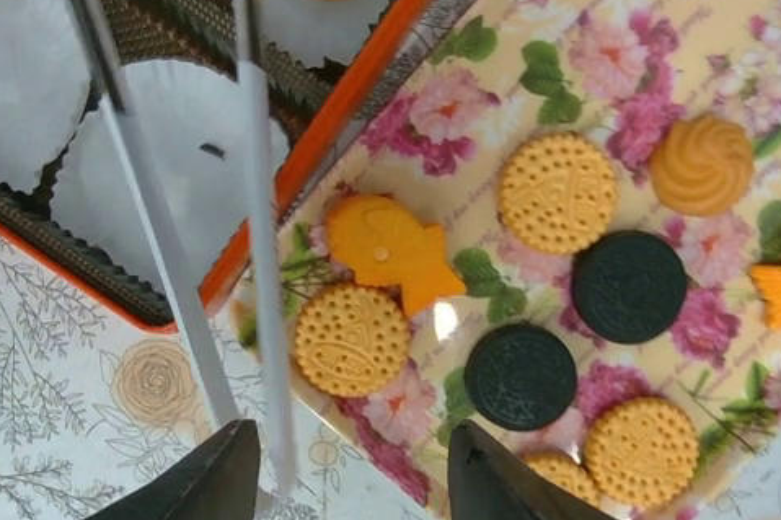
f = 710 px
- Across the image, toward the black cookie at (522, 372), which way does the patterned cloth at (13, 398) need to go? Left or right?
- Right
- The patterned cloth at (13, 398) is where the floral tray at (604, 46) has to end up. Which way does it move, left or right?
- Left
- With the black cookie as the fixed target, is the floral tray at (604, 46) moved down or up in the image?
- Down
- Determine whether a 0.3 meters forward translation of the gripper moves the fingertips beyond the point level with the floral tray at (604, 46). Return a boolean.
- True
